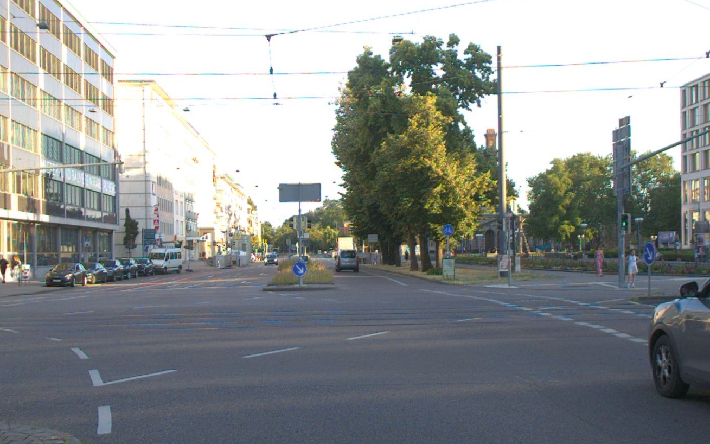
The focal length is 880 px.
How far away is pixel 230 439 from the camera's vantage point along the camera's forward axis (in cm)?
745

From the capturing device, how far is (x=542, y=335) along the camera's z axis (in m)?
15.7

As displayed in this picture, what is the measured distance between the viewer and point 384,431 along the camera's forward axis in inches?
305

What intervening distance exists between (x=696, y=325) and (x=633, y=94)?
16868mm

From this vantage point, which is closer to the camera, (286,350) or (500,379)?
(500,379)

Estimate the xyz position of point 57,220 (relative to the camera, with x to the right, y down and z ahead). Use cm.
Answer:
(-2454, -10, 7155)

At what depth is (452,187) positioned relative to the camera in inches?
2078

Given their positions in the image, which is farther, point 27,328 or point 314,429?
point 27,328

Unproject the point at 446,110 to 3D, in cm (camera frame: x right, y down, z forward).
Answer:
(637, -741, 6188)

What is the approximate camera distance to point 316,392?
972cm

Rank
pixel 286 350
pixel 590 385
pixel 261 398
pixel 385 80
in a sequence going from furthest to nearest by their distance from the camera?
pixel 385 80 > pixel 286 350 > pixel 590 385 > pixel 261 398

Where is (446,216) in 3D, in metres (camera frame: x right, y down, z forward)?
(5.61, -0.33, 54.29)

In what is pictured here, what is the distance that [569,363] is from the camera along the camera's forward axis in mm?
12207

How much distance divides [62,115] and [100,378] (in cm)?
6832

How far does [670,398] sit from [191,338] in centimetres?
859

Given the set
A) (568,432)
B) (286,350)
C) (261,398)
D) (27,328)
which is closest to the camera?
(568,432)

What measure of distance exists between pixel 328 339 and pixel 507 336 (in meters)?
3.18

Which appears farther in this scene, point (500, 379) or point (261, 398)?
point (500, 379)

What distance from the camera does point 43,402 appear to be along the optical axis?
30.3 feet

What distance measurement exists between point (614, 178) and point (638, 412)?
3391cm

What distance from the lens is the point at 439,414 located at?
852 centimetres

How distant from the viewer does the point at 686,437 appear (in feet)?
25.0

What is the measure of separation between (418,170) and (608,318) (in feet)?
130
